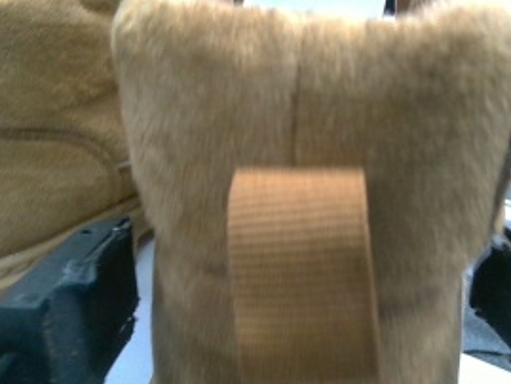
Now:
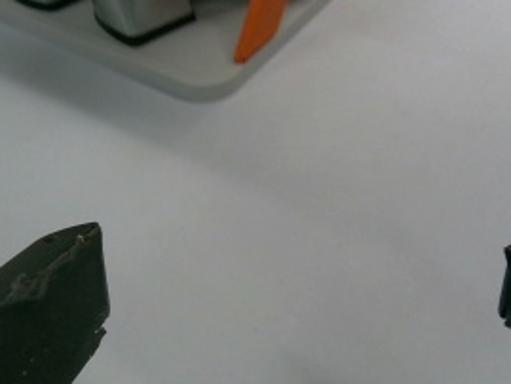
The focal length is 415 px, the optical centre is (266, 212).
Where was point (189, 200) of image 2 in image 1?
out of view
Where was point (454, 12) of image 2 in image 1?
out of view
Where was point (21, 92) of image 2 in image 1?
out of view
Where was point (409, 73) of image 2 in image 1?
out of view
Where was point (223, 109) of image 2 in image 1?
out of view
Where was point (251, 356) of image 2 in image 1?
out of view
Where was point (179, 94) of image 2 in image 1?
out of view
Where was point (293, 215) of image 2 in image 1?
out of view
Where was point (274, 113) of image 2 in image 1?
out of view
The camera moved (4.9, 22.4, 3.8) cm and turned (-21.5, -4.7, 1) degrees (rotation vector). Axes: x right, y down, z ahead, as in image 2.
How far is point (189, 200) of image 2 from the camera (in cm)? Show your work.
Same point in image 1: out of view, so can't triangulate
Depth ≈ 19.6 cm
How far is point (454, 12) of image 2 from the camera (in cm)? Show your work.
Same point in image 1: out of view, so can't triangulate
Depth ≈ 29.7 cm
